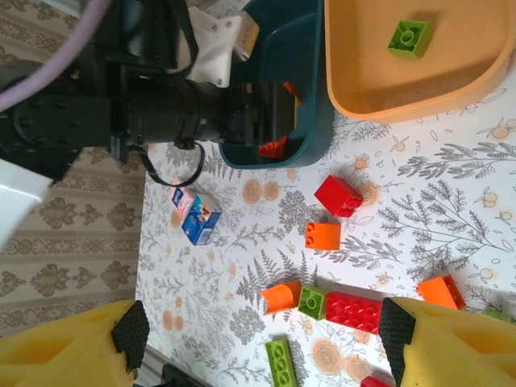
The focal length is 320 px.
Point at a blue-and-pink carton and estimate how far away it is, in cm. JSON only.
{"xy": [197, 218], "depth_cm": 54.1}
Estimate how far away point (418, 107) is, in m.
0.275
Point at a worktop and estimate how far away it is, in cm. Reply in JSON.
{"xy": [451, 193], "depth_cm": 30.8}
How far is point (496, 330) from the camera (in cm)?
7.0
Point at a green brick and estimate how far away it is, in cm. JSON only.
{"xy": [408, 38], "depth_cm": 33.3}
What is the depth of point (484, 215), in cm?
28.8
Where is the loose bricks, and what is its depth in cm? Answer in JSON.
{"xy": [339, 196], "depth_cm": 35.7}
